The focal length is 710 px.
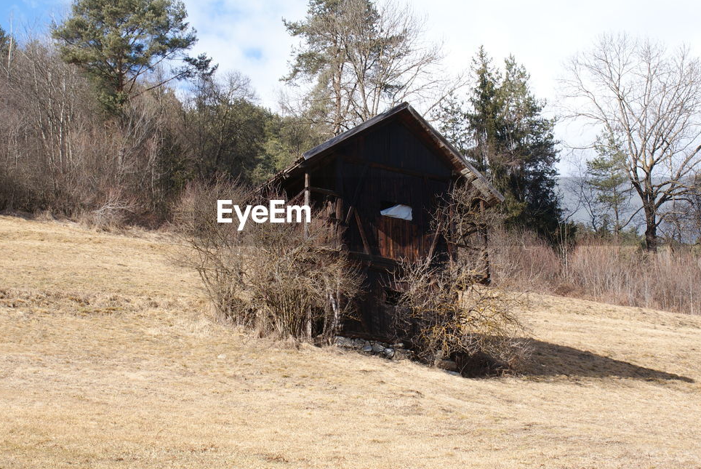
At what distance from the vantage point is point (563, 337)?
2833 cm

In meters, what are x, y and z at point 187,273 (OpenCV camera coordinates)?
(-6.65, 1.59, 28.62)

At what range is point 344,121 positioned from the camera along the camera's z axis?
4320 centimetres

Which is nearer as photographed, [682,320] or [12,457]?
[12,457]

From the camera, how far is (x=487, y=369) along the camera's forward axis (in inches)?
848

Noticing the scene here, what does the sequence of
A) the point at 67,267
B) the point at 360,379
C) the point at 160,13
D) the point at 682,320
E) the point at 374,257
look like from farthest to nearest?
1. the point at 160,13
2. the point at 682,320
3. the point at 67,267
4. the point at 374,257
5. the point at 360,379

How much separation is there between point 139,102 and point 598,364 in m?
35.4

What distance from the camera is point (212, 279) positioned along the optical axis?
74.2 feet

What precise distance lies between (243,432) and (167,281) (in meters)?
15.5

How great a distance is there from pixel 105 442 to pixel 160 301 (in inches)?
528

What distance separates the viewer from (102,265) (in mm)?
27053

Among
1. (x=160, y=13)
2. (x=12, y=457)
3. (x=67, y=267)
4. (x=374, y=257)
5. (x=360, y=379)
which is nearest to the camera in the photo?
(x=12, y=457)

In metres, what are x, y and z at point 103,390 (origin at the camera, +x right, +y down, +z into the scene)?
(-4.80, 3.03, 13.69)

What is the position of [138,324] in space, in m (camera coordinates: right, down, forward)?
(-6.25, 2.65, 20.74)

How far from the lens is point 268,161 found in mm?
52032

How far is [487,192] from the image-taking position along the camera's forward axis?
74.7ft

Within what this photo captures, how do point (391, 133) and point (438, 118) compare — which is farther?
point (438, 118)

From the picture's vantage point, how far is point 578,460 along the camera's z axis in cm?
1159

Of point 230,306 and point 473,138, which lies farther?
point 473,138

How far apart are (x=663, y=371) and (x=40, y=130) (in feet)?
122

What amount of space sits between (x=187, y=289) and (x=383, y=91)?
22305mm

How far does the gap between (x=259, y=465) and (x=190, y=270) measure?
776 inches

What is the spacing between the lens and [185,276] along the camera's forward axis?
91.8ft
